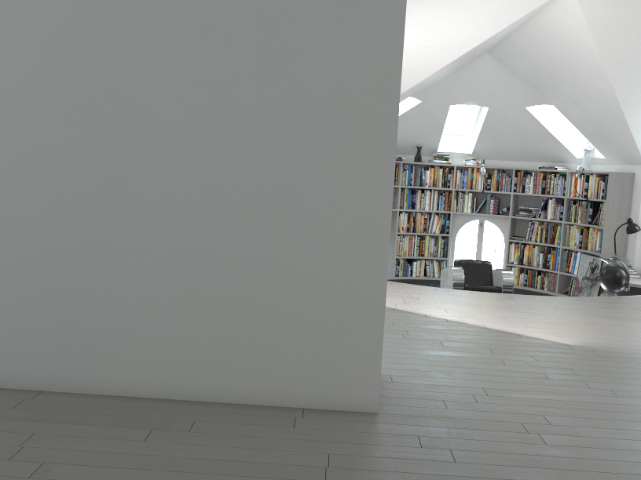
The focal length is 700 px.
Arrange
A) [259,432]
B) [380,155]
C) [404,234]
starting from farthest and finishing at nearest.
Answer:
[404,234], [380,155], [259,432]

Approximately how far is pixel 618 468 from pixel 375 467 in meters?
1.04

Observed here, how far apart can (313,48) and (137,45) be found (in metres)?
0.83

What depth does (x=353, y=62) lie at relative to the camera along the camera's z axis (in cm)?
325

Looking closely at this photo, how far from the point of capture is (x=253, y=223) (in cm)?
334

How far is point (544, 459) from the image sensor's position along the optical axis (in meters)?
2.97

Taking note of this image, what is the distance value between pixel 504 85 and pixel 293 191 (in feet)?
24.1

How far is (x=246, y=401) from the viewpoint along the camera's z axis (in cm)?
343

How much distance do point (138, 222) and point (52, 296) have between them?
22.3 inches

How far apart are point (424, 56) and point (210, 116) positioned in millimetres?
4391

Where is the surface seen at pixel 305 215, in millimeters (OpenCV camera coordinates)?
(-69, -118, 3323)

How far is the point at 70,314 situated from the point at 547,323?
3948 mm

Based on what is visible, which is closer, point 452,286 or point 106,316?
point 106,316

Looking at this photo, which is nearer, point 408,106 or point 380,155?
point 380,155

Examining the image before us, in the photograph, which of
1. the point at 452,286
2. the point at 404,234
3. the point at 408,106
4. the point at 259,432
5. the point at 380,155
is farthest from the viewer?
the point at 404,234

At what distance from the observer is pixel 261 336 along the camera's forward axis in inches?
133

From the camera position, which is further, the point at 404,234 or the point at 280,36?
the point at 404,234

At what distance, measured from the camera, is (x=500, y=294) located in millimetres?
7112

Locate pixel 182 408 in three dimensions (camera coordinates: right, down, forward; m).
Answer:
(-0.66, 0.80, 3.32)

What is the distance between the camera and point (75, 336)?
11.2 ft

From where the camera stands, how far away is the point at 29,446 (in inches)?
110

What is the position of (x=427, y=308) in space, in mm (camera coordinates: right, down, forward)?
(944, 605, 6136)

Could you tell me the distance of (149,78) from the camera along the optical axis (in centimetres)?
328
